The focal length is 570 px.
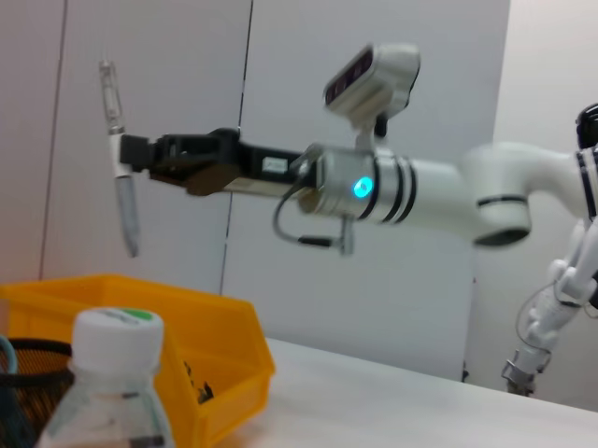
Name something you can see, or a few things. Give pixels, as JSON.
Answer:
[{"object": "clear glossy plastic pen", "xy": [119, 158]}]

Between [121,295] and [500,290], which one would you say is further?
[500,290]

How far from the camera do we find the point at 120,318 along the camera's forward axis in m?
0.209

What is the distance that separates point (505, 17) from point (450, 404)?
55.3 centimetres

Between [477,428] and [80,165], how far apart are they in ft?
1.721

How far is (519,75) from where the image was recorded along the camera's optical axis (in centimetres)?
222.4

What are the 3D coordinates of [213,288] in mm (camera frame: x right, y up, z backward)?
(-132, -105, -951)

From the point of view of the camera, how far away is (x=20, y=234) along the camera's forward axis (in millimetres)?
550

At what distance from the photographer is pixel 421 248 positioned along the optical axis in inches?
34.83

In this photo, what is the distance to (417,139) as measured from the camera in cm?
87.6

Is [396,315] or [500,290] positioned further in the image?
[500,290]

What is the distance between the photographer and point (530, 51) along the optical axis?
87.08 inches

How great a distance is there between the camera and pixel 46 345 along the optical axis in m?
0.412

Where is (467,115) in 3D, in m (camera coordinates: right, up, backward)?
(0.261, 0.166, -0.856)

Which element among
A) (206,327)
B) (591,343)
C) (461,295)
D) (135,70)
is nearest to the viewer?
(206,327)

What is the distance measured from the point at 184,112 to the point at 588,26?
1958 mm

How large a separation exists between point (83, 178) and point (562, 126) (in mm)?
2033

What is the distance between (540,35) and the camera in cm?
220.3
